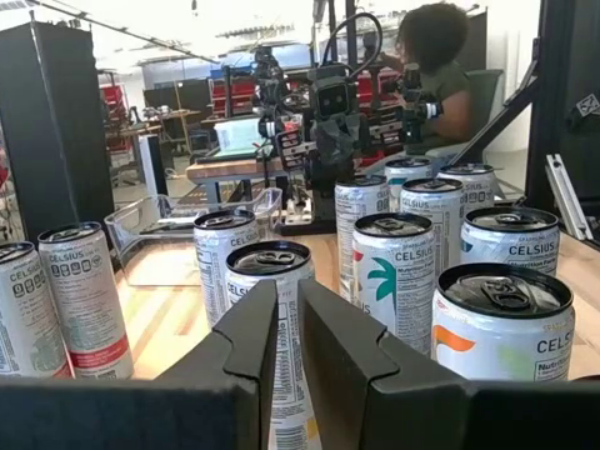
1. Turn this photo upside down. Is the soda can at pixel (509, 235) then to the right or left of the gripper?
left
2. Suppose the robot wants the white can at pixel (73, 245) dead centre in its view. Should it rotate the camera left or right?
left
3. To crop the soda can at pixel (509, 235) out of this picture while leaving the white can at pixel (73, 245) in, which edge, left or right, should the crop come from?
right
